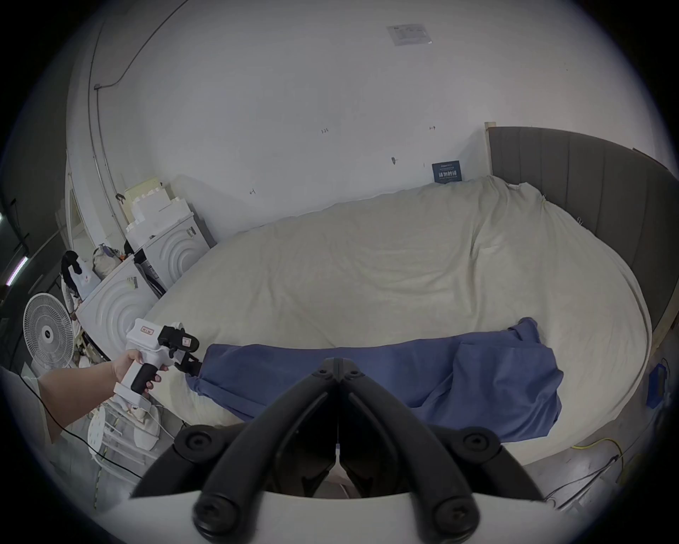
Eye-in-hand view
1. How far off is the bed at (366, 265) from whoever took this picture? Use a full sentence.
Relative to the camera, the bed at (366, 265) sits at a depth of 51.9 centimetres.
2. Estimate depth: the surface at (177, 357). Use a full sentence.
The camera sees the surface at (177, 357) at a depth of 30.7 centimetres.
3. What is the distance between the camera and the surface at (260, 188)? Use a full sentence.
In this image, the depth of the surface at (260, 188) is roughly 126.1 centimetres.
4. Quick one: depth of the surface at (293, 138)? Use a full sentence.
The photo places the surface at (293, 138) at a depth of 103.5 centimetres.
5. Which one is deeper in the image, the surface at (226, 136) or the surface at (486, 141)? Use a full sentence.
Between the surface at (486, 141) and the surface at (226, 136), the object deeper in the scene is the surface at (226, 136).
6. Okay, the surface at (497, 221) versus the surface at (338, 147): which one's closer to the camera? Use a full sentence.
Of the surface at (497, 221) and the surface at (338, 147), nearest the camera position is the surface at (497, 221).
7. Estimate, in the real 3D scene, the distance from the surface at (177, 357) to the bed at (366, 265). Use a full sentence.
From the surface at (177, 357) to the bed at (366, 265) it is 50.5 centimetres.
